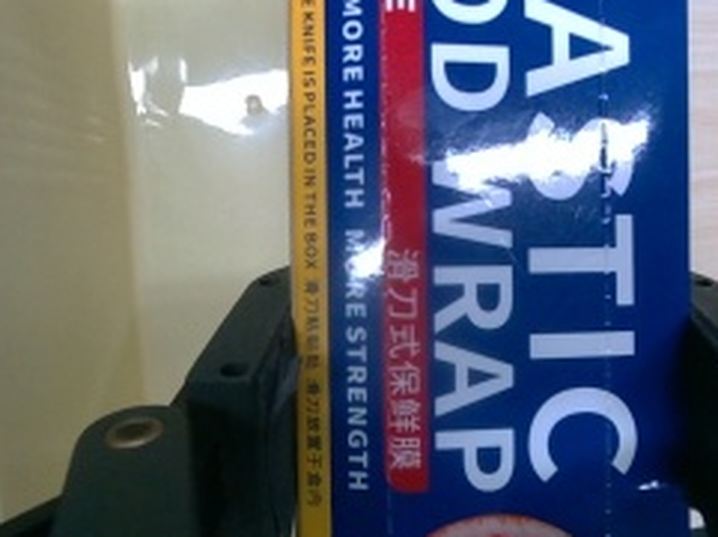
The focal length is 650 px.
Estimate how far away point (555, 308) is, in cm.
8.5
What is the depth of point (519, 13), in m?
0.085
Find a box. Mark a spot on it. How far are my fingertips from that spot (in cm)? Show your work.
Where the fingertips would meet: pixel (469, 314), depth ≈ 11.4 cm
Box: pixel (490, 237), depth ≈ 8.5 cm
Ahead = object depth - fingertip depth = 8.5 - 11.4 = -2.9 cm
Right of the fingertips ≈ 0.0 cm
Down from the fingertips ≈ -1.2 cm
Total distance = sqrt(ahead^2 + right^2 + down^2) = sqrt((-2.9)^2 + 0.0^2 + (-1.2)^2) = 3.1 cm
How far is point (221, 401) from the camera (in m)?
0.071
